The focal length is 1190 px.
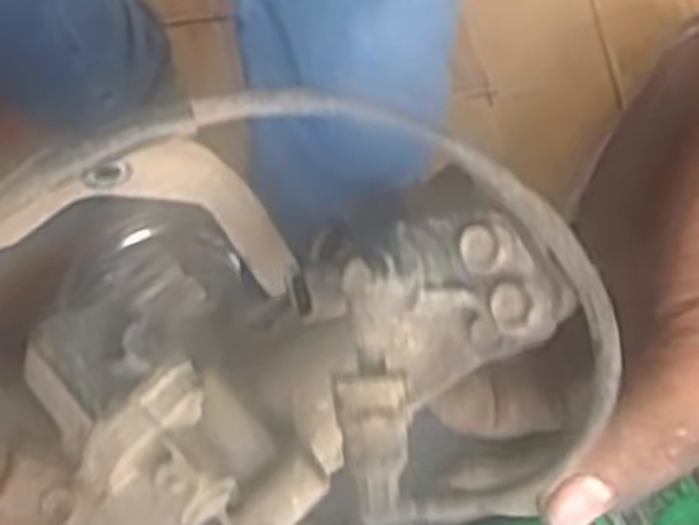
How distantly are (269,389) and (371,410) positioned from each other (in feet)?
0.166

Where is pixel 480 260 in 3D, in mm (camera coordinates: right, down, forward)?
(30, 0, 276)

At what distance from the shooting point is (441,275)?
27.8 centimetres

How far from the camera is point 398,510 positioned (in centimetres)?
26.6

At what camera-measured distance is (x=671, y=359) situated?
0.265m

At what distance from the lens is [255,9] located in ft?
2.139

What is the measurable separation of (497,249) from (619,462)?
0.181 feet

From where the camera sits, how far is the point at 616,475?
0.896 feet

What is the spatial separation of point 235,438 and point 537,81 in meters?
0.709

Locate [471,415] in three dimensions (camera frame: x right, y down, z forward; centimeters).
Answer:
(3.3, 4.1, 32.0)

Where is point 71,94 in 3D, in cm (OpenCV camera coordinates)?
(-18.2, -11.0, 77.1)

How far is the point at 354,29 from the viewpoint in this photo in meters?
0.614

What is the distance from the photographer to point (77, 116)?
772mm

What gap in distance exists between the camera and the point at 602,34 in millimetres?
962

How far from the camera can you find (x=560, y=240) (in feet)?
0.863
